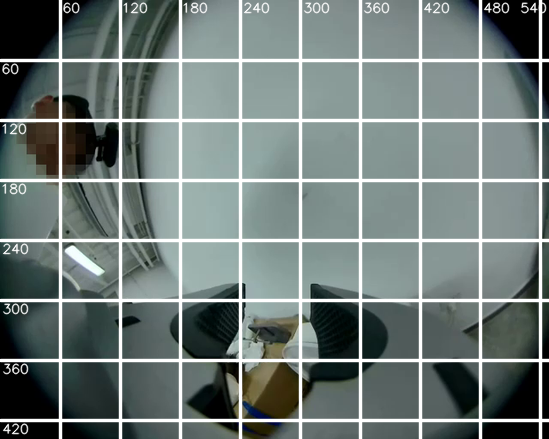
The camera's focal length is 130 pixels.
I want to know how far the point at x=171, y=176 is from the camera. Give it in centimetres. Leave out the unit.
68.0
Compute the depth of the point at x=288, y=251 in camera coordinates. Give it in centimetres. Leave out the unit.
43.1
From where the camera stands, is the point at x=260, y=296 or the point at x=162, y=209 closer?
point at x=260, y=296
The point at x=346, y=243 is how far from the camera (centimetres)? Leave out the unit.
32.1
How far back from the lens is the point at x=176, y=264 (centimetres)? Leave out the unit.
167.4
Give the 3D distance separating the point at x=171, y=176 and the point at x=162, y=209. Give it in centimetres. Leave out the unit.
59.0
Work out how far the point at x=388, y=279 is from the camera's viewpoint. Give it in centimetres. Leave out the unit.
28.9
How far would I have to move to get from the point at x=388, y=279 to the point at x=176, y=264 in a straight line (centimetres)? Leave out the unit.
239.5
